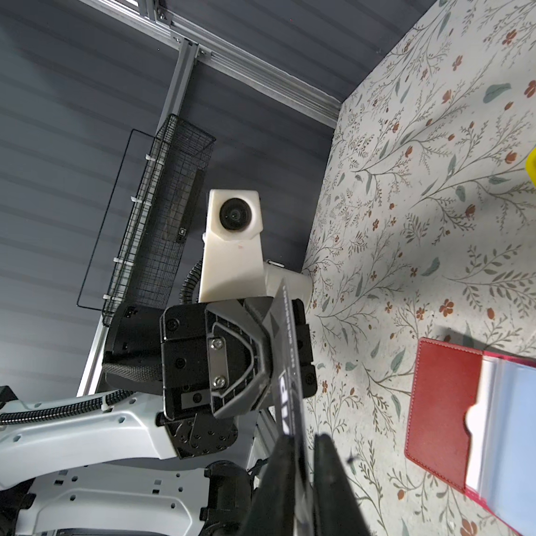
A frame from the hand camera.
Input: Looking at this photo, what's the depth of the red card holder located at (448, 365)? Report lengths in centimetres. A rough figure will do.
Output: 27
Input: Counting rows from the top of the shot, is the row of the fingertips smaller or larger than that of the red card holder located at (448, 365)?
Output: larger
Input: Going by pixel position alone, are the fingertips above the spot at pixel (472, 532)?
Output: yes
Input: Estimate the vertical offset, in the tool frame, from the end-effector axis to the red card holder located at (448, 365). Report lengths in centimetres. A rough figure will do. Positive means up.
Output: -10
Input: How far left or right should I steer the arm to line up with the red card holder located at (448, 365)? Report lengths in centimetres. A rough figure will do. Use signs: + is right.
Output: +12
